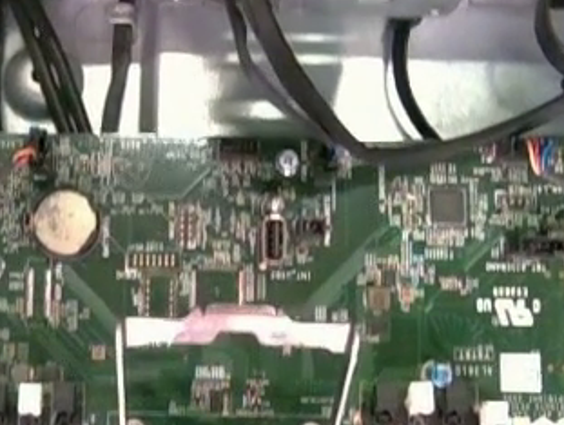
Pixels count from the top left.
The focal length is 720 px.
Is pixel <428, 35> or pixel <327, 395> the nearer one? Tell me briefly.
Pixel <327, 395> is nearer.
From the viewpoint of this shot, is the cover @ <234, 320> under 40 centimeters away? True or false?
True.
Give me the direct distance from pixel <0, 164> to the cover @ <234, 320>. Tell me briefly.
9.2 centimeters
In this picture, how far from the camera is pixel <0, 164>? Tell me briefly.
Approximately 22.7 centimeters.
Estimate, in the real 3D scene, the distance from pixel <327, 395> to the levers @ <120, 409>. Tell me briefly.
6.5 centimeters
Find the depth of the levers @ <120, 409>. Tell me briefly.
That's 21.2 centimeters.
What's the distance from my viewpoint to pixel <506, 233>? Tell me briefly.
I'd say 24.6 centimeters.
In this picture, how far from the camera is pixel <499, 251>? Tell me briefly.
24.4 centimeters or so.
